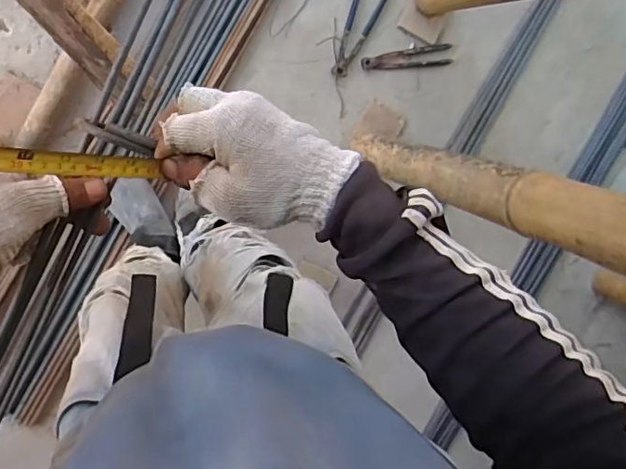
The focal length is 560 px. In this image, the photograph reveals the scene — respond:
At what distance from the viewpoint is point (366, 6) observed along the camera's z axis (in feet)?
4.253

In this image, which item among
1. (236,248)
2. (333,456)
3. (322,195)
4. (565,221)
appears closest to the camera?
(333,456)

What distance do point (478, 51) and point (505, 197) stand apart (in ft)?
2.224

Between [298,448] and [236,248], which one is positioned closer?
[298,448]

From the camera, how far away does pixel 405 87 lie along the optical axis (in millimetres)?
1388

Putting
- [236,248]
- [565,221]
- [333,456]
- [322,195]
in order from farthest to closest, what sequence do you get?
[236,248] → [565,221] → [322,195] → [333,456]

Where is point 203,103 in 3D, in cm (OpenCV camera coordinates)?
(-7.7, -9.2, 37.3)

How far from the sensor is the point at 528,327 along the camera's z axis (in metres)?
0.369

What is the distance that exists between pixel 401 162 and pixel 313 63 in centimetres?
36.2

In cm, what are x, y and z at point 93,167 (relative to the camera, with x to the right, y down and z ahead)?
(-14.0, -4.3, 33.4)

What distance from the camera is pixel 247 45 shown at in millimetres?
1250

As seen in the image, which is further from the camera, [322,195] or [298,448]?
[322,195]

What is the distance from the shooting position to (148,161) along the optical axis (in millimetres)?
372

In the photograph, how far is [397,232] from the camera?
1.183 ft

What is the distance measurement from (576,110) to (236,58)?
86.1 cm

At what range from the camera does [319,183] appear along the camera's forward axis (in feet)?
1.183

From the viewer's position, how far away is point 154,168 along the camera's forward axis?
376 mm

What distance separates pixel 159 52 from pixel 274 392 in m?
1.012

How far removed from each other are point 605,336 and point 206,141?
158.1 cm

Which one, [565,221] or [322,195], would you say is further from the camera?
[565,221]

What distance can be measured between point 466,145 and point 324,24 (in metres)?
0.476

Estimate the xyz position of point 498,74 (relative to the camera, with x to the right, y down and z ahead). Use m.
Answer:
(0.440, -0.400, 1.409)

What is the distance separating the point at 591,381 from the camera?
0.358m
